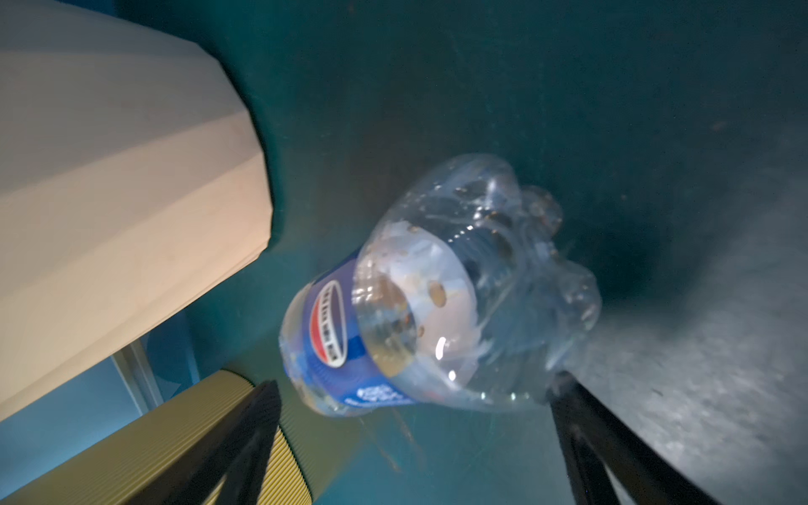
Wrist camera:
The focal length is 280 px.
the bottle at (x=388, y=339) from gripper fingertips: 3.4 cm.
